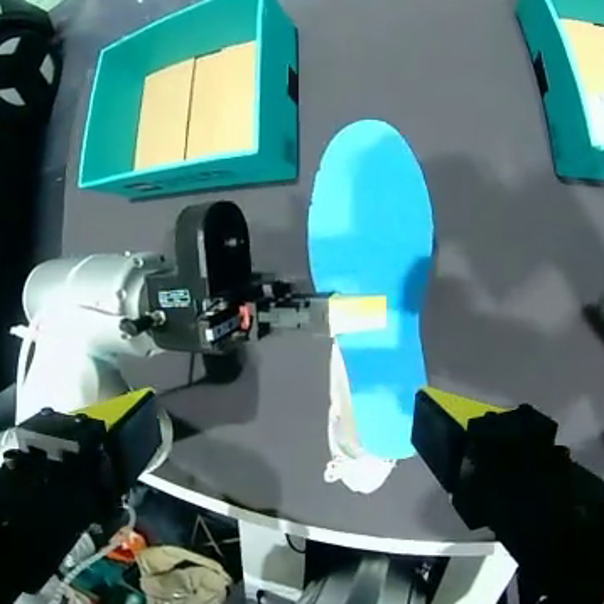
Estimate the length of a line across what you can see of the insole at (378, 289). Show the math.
Real size ≈ 7.6 cm
Edge pixels: (316, 289), (426, 289)
Apparent size = 426 - 316 = 110 px
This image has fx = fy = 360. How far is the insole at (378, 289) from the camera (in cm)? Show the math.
Distance from the camera = focal length · real size / apparent size = 360 · 7.6 / 110 = 24.9 cm
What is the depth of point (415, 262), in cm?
22.7
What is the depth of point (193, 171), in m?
0.495
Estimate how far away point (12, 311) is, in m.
2.037
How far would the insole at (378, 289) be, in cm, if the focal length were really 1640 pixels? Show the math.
Distance from the camera = focal length · real size / apparent size = 1640 · 7.6 / 110 = 113.3 cm
